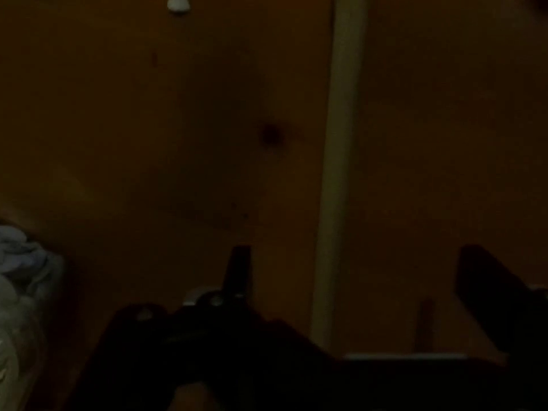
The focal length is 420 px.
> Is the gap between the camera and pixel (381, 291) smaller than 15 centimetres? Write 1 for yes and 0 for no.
0
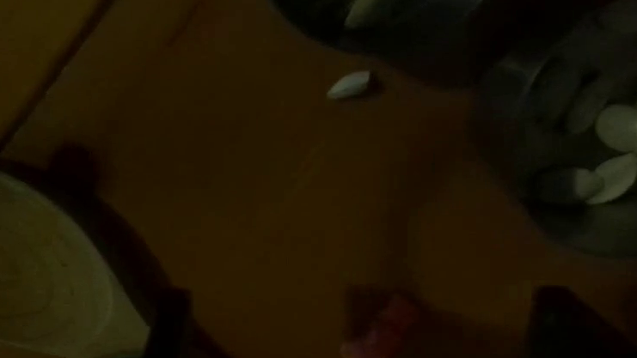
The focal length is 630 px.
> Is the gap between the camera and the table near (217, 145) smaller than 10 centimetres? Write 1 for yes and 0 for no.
0
